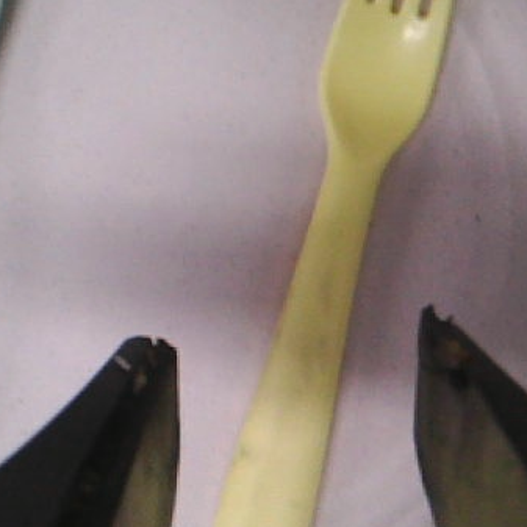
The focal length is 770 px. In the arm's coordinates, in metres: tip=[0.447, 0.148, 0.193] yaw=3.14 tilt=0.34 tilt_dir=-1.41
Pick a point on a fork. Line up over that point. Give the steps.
Fork: at (341, 230)
Going straight down, the gripper lands at: (309, 314)
Offset right in the picture ≈ 0.008 m
Offset up in the picture ≈ 0.018 m
Picture right, in the arm's axes = (cos(yaw), sin(yaw)) = (cos(3.14), sin(3.14)) = (-1.000, 0.002)
Picture up, in the arm's axes = (-sin(yaw), cos(yaw)) = (-0.002, -1.000)
Move = offset right × picture right + offset up × picture up = 0.008 × (-1.000, 0.002) + 0.018 × (-0.002, -1.000) = (-0.008, -0.018) m
Goal = tip + move = (0.447, 0.148) + (-0.008, -0.018) = (0.439, 0.130) m
Length of the move = √((-0.008)² + (-0.018)²) = 0.01970 m
Lined up already (within 0.02 m)? 0.01970 < 0.02, so yes
